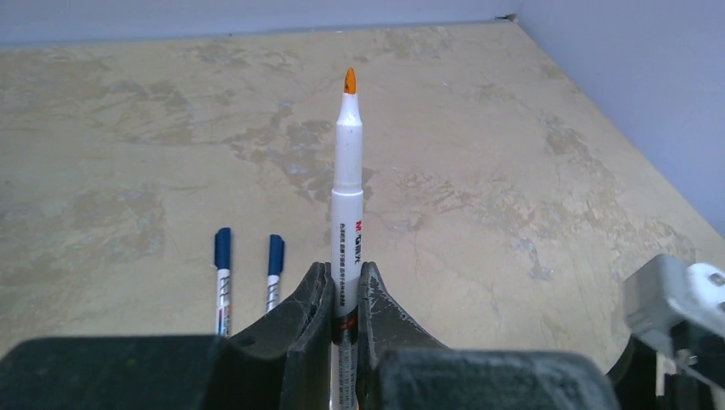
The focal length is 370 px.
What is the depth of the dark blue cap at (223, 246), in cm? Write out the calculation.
Actual size ~ 3.8 cm
Edges: (223, 228), (223, 268)
Apparent size = 268 - 228 = 40 px
Distance from the camera = focal length * actual size / apparent size = 370 * 3.8 / 40 = 35.1 cm
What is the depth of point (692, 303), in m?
0.142
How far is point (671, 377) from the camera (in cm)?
17.8
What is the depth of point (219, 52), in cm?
48.2
